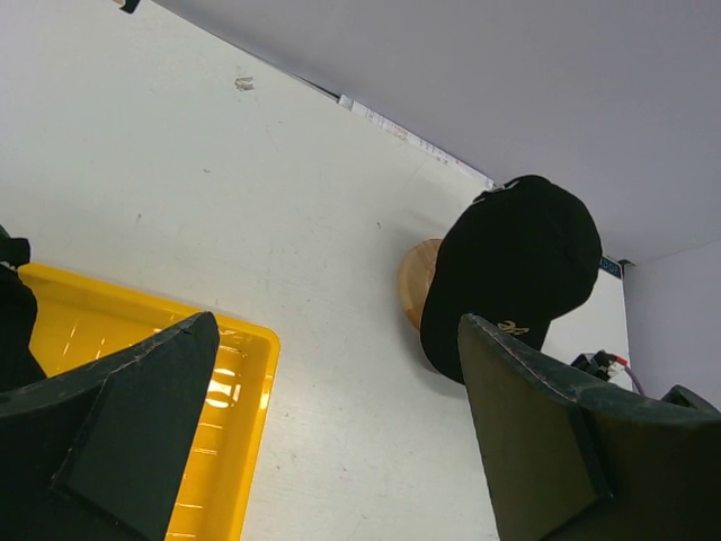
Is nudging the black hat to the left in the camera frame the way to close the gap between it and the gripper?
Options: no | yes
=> yes
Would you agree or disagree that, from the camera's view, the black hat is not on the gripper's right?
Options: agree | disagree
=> disagree
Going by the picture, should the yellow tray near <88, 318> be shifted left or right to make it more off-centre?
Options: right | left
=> left
